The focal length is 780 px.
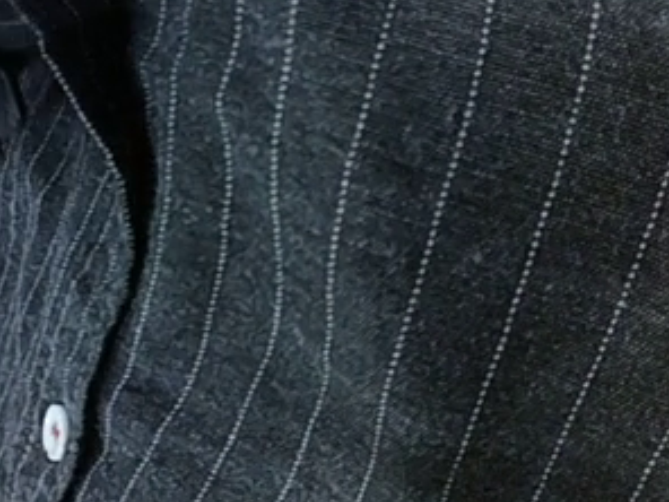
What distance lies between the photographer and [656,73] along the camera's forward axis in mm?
96

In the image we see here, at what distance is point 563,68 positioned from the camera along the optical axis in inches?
4.09

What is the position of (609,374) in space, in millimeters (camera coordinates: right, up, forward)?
(37, -16, 98)

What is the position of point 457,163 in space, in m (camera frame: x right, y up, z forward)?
(0.018, 0.013, 0.114)

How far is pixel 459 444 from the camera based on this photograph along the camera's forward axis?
0.112 metres

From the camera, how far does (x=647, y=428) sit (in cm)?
9.4

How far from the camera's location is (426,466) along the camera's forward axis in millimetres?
116

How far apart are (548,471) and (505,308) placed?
2.4cm

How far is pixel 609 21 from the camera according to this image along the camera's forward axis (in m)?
0.100

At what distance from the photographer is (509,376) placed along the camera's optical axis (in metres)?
0.108

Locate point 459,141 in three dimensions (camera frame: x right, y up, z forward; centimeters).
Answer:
(1.9, 1.6, 11.3)

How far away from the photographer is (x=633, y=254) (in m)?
0.098

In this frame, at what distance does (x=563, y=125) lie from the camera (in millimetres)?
104
